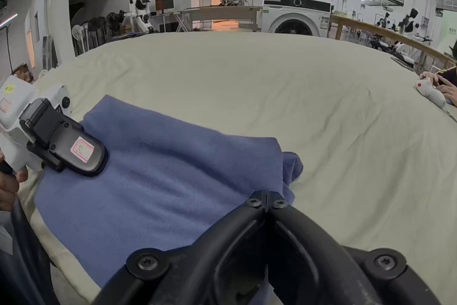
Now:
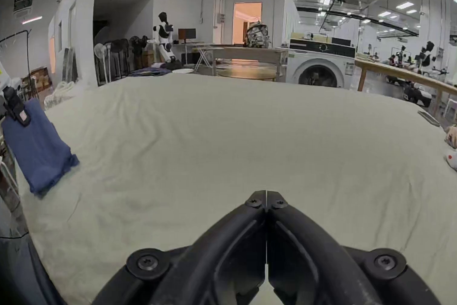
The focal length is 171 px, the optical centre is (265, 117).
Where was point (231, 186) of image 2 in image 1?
[185, 86]
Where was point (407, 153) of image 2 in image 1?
[371, 76]
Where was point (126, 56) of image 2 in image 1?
[104, 33]
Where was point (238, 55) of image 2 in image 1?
[214, 16]
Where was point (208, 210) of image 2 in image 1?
[161, 101]
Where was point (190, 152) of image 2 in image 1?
[156, 72]
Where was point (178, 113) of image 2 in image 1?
[150, 54]
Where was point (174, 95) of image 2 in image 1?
[148, 45]
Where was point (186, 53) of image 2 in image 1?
[164, 24]
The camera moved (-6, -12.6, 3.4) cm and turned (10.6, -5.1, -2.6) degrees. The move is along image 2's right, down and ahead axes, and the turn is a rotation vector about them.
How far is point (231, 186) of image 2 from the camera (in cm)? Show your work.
Same point in image 1: (185, 86)
Lens distortion: too large to triangulate
Depth by eye: about 27.6 cm
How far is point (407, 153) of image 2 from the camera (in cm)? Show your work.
Same point in image 1: (371, 76)
Lens distortion: too large to triangulate
Depth by eye: about 36.8 cm
